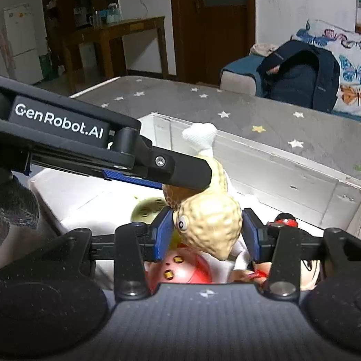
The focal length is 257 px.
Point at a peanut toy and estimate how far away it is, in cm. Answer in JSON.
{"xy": [206, 226], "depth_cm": 12.5}
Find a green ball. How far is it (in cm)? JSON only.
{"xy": [148, 209], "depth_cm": 21.1}
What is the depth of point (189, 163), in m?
0.14
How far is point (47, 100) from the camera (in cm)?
7.4
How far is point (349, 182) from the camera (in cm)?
20.3
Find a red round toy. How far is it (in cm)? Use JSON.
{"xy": [178, 267], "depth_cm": 16.0}
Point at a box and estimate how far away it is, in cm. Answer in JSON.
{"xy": [310, 168], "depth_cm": 22.5}
